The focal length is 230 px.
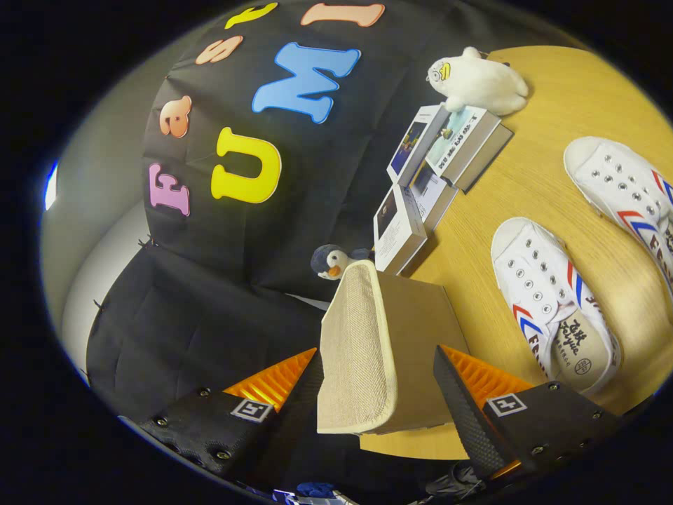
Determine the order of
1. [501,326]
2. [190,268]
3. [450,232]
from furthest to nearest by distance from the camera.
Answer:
1. [190,268]
2. [450,232]
3. [501,326]

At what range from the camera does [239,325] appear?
95.4 centimetres

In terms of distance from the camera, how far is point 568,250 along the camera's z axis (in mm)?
151

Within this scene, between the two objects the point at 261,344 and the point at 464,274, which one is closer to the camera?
the point at 464,274

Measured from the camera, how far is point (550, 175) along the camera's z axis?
0.597ft

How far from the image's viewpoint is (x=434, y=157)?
0.384 m

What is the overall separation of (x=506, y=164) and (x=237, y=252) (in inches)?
45.46

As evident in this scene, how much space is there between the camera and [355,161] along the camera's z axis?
0.755 m

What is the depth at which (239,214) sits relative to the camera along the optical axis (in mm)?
957

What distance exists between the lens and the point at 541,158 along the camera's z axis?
195 mm

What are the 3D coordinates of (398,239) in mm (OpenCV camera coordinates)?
(128, -32, 464)

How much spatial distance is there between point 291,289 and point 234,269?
0.349m

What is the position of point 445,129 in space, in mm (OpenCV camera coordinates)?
(207, -294, 367)

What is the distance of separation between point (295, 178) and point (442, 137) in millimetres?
583

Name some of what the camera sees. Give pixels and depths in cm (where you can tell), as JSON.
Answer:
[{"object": "white plush toy", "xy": [478, 82]}, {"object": "small toy penguin", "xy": [331, 261], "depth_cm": 59.5}, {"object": "tabletop", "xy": [538, 182], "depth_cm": 20.4}, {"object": "storage box", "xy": [422, 330], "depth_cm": 25.5}]

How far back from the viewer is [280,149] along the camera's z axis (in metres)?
0.751

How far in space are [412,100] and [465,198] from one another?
0.489m

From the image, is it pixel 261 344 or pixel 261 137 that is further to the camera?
pixel 261 344
